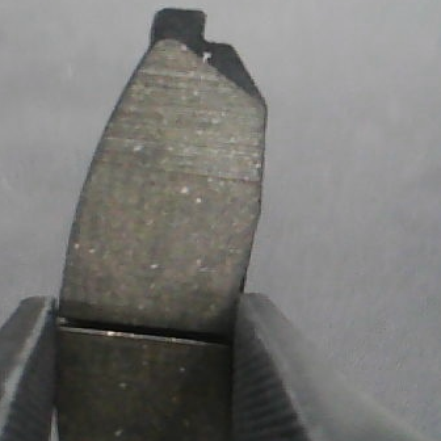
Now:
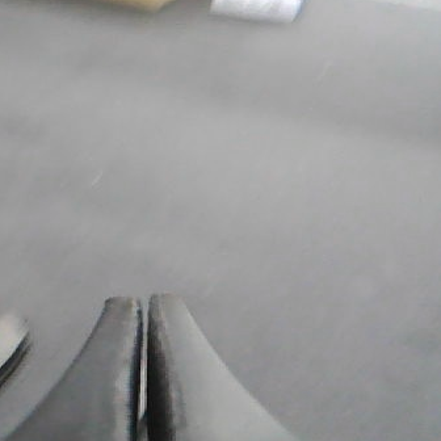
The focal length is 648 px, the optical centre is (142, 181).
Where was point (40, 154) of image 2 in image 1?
[5, 57]
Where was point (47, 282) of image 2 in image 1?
[36, 191]
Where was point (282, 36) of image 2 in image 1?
out of view
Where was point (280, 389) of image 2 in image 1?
[293, 255]
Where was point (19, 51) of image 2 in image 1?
out of view
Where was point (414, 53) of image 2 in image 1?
out of view
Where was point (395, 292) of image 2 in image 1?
[403, 133]
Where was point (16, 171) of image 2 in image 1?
out of view
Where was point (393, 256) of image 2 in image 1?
[396, 97]
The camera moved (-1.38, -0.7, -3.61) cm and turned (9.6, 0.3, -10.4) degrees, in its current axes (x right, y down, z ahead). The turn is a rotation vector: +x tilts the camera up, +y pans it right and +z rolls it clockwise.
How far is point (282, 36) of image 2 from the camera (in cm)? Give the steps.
Match in image 1: out of view, so can't triangulate
Estimated depth ≈ 102.6 cm
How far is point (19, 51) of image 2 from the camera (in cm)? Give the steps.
Match in image 1: out of view, so can't triangulate
Estimated depth ≈ 89.1 cm
